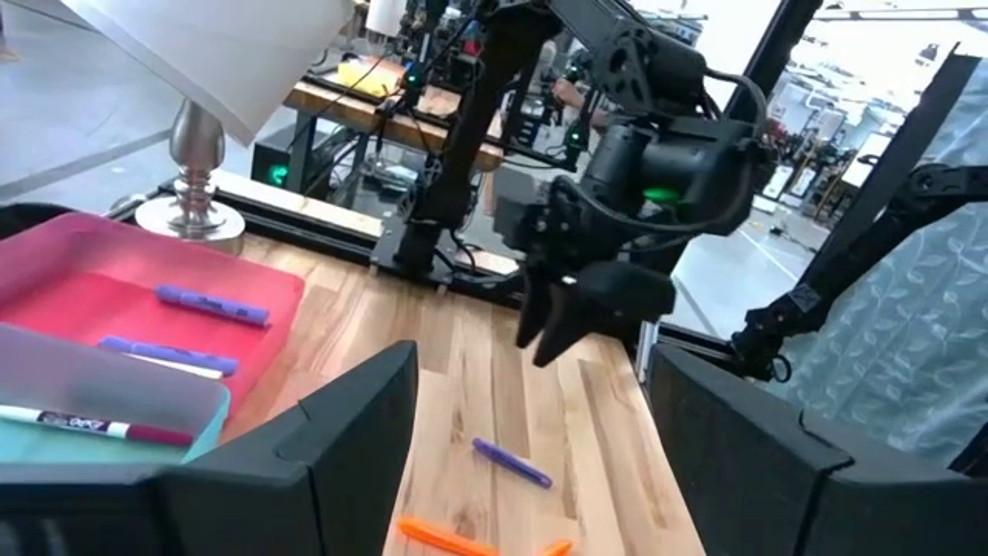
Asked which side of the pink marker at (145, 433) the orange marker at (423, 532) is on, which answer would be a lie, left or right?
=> left
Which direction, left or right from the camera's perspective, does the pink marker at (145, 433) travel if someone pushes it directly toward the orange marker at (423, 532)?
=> right
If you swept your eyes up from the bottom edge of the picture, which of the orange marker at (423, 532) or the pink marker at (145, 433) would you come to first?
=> the orange marker
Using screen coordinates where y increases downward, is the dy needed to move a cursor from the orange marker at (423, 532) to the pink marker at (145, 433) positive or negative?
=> negative
